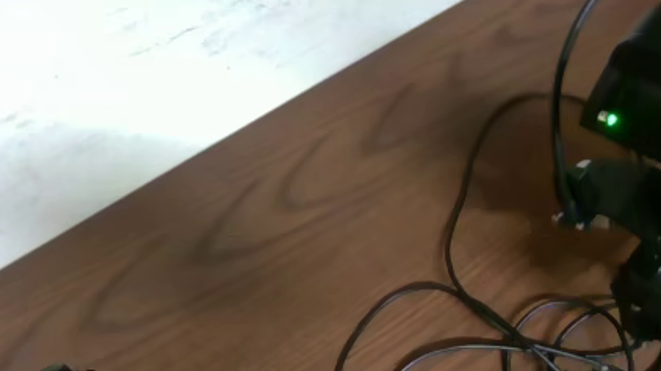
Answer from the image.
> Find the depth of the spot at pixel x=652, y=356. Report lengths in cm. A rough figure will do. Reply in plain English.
The estimated depth of the spot at pixel x=652, y=356 from the camera is 40 centimeters.
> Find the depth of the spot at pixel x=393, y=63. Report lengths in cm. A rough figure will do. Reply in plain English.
The estimated depth of the spot at pixel x=393, y=63 from the camera is 59 centimeters.
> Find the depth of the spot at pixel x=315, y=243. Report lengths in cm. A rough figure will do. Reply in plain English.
The estimated depth of the spot at pixel x=315, y=243 from the camera is 47 centimeters.
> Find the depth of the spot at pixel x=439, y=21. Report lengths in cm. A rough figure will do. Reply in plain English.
The estimated depth of the spot at pixel x=439, y=21 from the camera is 63 centimeters.
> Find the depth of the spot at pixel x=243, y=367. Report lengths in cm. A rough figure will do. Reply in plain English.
The estimated depth of the spot at pixel x=243, y=367 from the camera is 41 centimeters.
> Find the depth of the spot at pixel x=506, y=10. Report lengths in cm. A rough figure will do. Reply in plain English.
The estimated depth of the spot at pixel x=506, y=10 from the camera is 64 centimeters.
